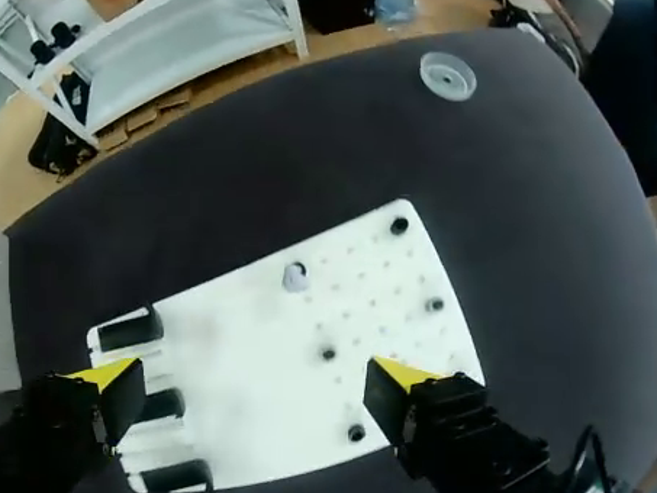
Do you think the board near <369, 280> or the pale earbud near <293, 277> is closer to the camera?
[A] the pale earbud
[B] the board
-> [A] the pale earbud
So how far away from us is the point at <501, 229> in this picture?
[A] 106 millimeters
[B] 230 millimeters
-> [B] 230 millimeters
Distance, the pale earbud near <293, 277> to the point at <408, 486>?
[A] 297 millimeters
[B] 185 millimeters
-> [B] 185 millimeters
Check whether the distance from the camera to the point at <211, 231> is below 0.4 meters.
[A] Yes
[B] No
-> [A] Yes
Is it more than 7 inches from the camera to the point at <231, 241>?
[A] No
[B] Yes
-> [B] Yes
